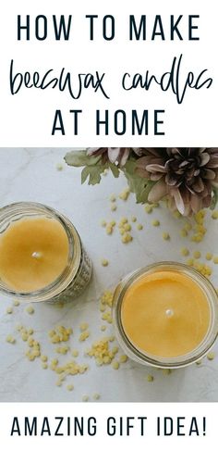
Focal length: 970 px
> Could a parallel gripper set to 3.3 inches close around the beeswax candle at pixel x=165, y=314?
yes
